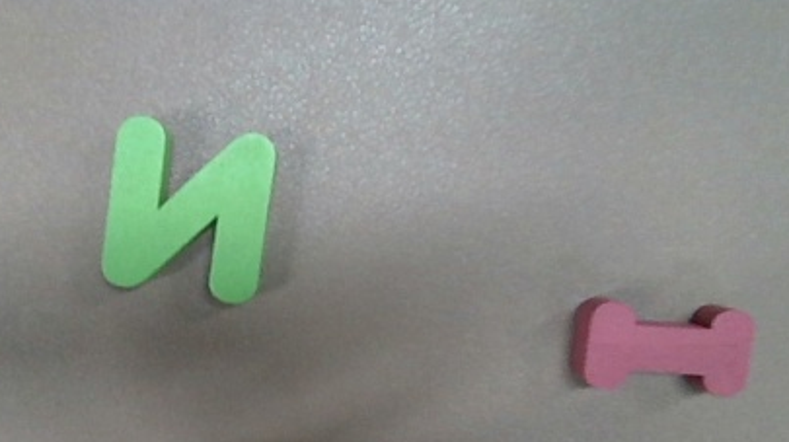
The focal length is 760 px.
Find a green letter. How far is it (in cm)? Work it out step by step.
Position in the image: (150, 226)
Opposite edges: (110, 199), (264, 221)
Apparent span = √((264 − 110)² + (221 − 199)²) = 156 px
True span ≈ 2.9 cm
Depth = focal length × true span ÷ apparent span = 760 × 2.9 ÷ 156 = 14.1 cm
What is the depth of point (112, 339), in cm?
15.0
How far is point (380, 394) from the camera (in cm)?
15.2
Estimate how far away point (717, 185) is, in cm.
14.7
